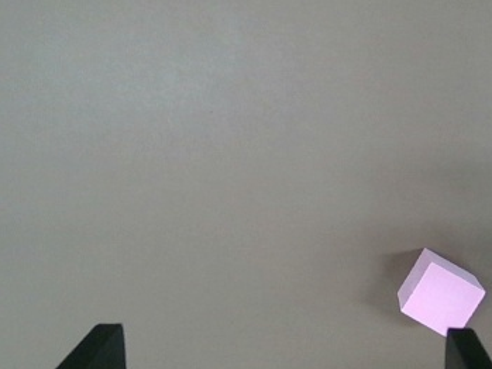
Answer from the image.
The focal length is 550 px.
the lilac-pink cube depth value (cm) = 54.6
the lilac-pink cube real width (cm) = 7.2
